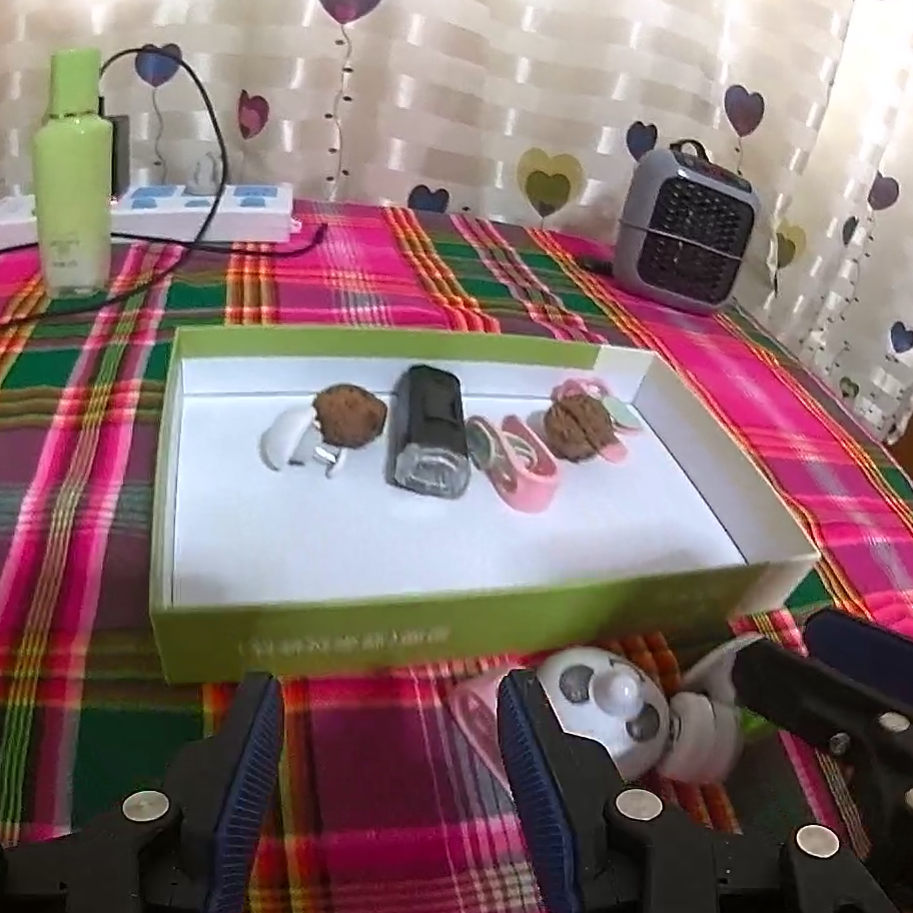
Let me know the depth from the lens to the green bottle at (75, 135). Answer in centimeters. 25.4 cm
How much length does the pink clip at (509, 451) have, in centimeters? 4.7 cm
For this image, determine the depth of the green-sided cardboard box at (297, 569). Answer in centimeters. 20.6 cm
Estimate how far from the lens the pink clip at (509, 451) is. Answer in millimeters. 240 mm
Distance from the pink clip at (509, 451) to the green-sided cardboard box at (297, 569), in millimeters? 96 mm
